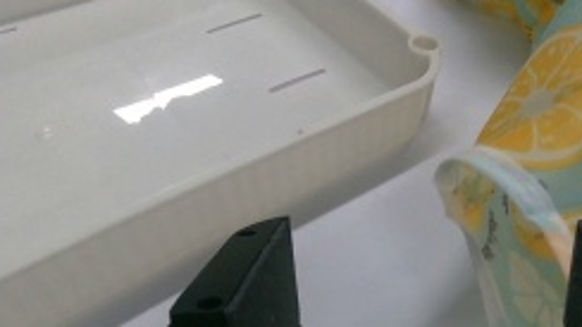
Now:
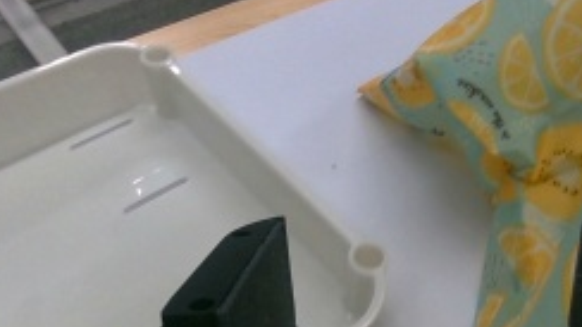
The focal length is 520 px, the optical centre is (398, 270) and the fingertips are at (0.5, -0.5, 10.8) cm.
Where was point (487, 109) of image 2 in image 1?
out of view
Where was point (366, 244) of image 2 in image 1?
[423, 36]
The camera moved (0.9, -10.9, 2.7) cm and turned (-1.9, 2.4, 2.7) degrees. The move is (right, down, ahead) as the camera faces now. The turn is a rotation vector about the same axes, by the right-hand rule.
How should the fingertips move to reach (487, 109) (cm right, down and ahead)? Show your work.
In image 1: out of view, so can't triangulate
Depth: about 22.9 cm
Right of the camera = (x - centre x) * depth / focal length = (487 - 398) * 22.9 / 520 = 3.9 cm
Down from the camera = (y - centre y) * depth / focal length = (109 - 270) * 22.9 / 520 = -7.1 cm
Offset = (right, down, depth) - fingertips = (3.9, -7.1, 22.9) - (0.5, -0.5, 10.8) = (3.4, -6.6, 12.1) cm
Is that point where the fingertips would close? no
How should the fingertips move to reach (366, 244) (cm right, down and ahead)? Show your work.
In image 1: (423, 36)
Lens distortion: small
Corrected for the turn = (423, 36) rotated by (1.9, -2.4, -2.7) degrees = (390, 15)
Parallax in y = 15 - 244 = -229 px
Pixels from centre = 15 - 270 = -255 px
Depth = (focal length * move down - pixels from centre * move ahead) / parallax = (520 * (-10.9) - (-255) * 2.7) / (-229) = (-5668 - (-688.5)) / (-229) = -4979.5 / (-229) = 21.7 cm
Right of the camera = (x - centre x) * depth / focal length = (366 - 398) * 21.7 / 520 = -1.3 cm
Down from the camera = (y - centre y) * depth / focal length = (244 - 270) * 21.7 / 520 = -1.1 cm
Offset = (right, down, depth) - fingertips = (-1.3, -1.1, 21.7) - (0.5, -0.5, 10.8) = (-1.8, -0.6, 10.9) cm
Is that point where the fingertips would close? no
